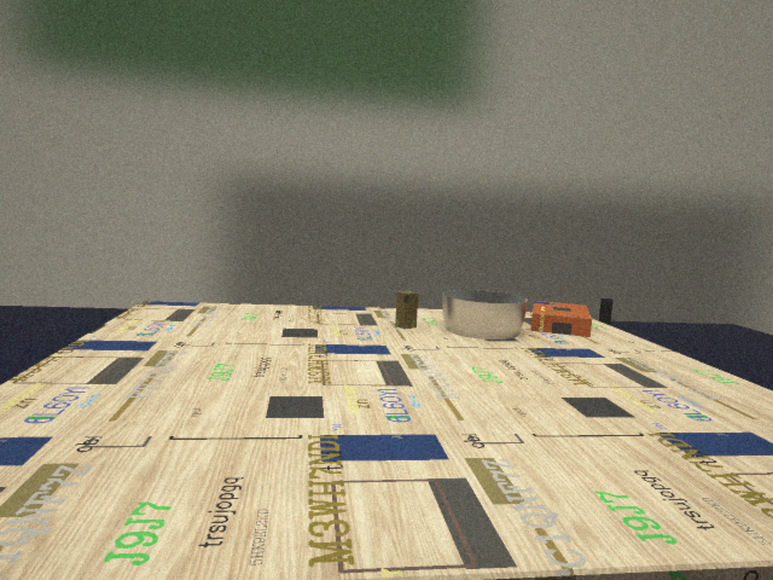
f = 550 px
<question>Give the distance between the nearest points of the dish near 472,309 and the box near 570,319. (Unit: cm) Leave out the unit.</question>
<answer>2.0</answer>
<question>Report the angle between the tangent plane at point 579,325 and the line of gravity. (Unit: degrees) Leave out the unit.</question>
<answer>0</answer>
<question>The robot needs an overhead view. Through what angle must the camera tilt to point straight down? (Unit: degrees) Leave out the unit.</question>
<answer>82</answer>
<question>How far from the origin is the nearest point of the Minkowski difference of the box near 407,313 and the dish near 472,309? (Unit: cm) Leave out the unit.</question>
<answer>3.7</answer>
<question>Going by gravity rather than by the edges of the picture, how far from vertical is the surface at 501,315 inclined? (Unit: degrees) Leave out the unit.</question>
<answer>5</answer>
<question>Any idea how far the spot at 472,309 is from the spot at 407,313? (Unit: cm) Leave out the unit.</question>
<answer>10.0</answer>
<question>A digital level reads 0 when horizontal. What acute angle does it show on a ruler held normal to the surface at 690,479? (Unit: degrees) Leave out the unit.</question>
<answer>90</answer>
